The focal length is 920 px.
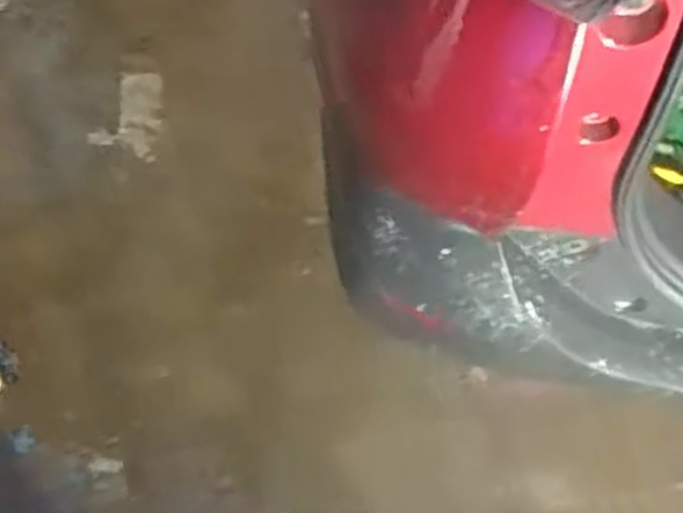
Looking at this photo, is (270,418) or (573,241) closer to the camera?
(573,241)

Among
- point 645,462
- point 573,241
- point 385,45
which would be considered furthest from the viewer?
point 645,462

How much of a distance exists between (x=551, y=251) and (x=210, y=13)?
1151 mm

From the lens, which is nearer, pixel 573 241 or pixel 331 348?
pixel 573 241

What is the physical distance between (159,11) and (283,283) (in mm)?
627

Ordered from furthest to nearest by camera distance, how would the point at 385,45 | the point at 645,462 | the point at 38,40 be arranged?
the point at 38,40 > the point at 645,462 > the point at 385,45

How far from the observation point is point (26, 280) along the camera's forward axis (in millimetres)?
1668

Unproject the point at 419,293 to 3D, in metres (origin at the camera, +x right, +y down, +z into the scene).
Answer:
(0.076, 0.036, 0.902)

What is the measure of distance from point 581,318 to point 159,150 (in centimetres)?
97.6

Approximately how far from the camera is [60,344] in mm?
1581

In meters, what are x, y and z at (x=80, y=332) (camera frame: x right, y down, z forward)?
(-0.447, 0.130, 1.592)

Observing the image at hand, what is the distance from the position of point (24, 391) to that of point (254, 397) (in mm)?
377

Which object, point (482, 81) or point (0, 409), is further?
point (0, 409)

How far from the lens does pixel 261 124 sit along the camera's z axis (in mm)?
1716

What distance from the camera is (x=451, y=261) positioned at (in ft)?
2.796

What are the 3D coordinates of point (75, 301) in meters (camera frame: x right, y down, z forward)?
(-0.472, 0.079, 1.650)

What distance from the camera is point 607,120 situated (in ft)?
2.326

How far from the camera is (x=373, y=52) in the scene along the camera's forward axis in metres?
0.784

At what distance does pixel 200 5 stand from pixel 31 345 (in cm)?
73.3

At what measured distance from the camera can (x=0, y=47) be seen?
1.710 metres

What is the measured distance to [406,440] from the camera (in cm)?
152.5

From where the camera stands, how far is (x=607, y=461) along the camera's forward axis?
4.943 feet

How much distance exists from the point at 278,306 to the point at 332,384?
0.573ft
